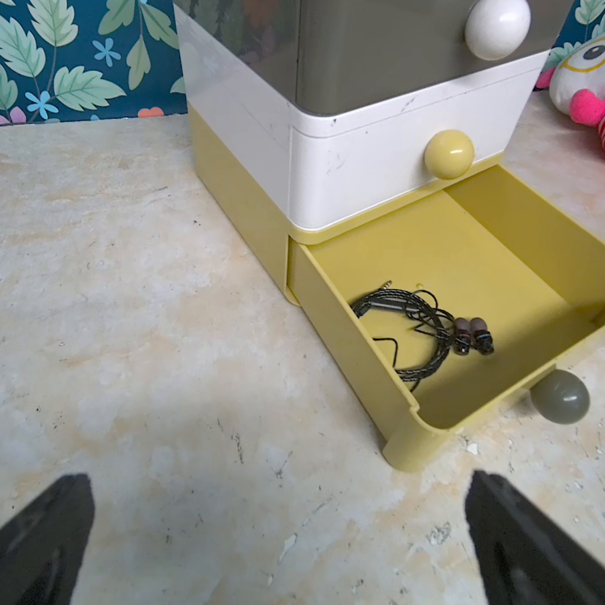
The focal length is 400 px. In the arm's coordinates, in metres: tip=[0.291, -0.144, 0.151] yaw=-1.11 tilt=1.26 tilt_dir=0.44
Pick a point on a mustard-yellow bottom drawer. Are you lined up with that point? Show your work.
Mustard-yellow bottom drawer: pixel (466, 241)
Where the gripper would land, going straight down: (274, 599)
Error right in the picture ≈ 0.163 m
Error up in the picture ≈ 0.231 m
Picture right, in the arm's axes = (cos(yaw), sin(yaw)) = (cos(-1.11), sin(-1.11)) = (0.445, -0.896)
Picture up, in the arm's axes = (-sin(yaw), cos(yaw)) = (0.896, 0.445)
Move = error right × picture right + error up × picture up = 0.163 × (0.445, -0.896) + 0.231 × (0.896, 0.445) = (0.280, -0.043) m
Target = tip + move = (0.291, -0.144) + (0.280, -0.043) = (0.571, -0.187) m
Distance to move = √(0.280² + (-0.043)²) = 0.283 m
Lined up (within 0.02 m)? 0.283 ≥ 0.02, so no
